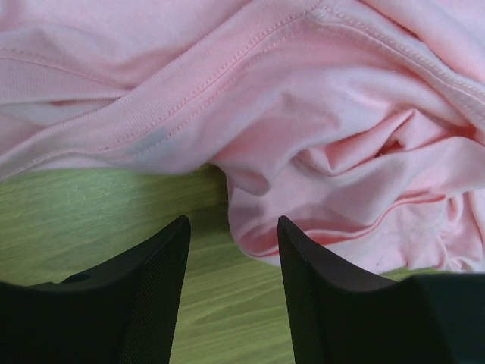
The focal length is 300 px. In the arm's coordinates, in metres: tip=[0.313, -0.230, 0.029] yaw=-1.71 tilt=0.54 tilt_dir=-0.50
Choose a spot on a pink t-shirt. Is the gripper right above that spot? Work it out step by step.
Pink t-shirt: pixel (337, 110)
Where the gripper would land: (230, 219)
Gap right in the image ~ 0.040 m
Gap up in the image ~ 0.057 m
Image right, in the arm's axes = (cos(yaw), sin(yaw)) = (cos(-1.71), sin(-1.71)) = (-0.139, -0.990)
Image up, in the arm's axes = (-sin(yaw), cos(yaw)) = (0.990, -0.139)
Move = gap right * image right + gap up * image up = 0.040 * (-0.139, -0.990) + 0.057 * (0.990, -0.139) = (0.051, -0.048) m
Target = tip + move = (0.313, -0.230) + (0.051, -0.048) = (0.364, -0.278) m
Length of the move = sqrt(0.051**2 + (-0.048)**2) = 0.070 m
Lined up (within 0.02 m)? 0.070 >= 0.02, so no
